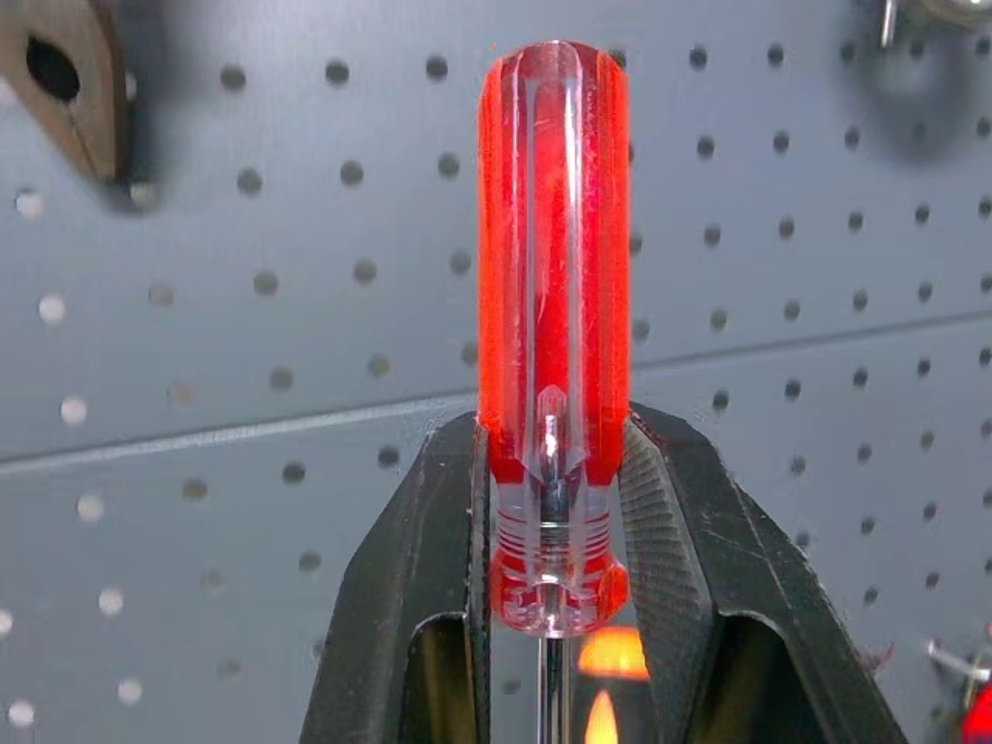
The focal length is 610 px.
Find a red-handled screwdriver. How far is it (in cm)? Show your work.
Location: (552, 295)
Edge pixels: (481, 392), (628, 392)
Size in the image = 628 - 481 = 147 px
Physical size ≈ 2.3 cm
Depth = focal length × physical size / size in the image = 610 × 2.3 / 147 = 9.5 cm
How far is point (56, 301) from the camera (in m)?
0.156
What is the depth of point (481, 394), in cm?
9.7
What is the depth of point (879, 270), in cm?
20.0
